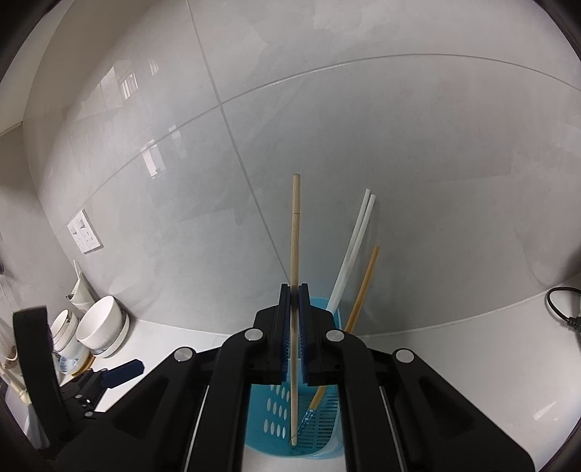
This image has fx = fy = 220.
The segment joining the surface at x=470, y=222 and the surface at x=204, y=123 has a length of 27.9 centimeters.
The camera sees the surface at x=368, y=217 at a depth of 18.5 centimeters.
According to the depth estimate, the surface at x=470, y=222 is 17.6 centimeters from the camera.
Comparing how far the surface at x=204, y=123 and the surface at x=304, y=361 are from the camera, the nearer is the surface at x=304, y=361.
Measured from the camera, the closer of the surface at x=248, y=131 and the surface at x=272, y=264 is the surface at x=248, y=131.
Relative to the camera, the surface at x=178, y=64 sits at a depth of 14.5 centimeters.
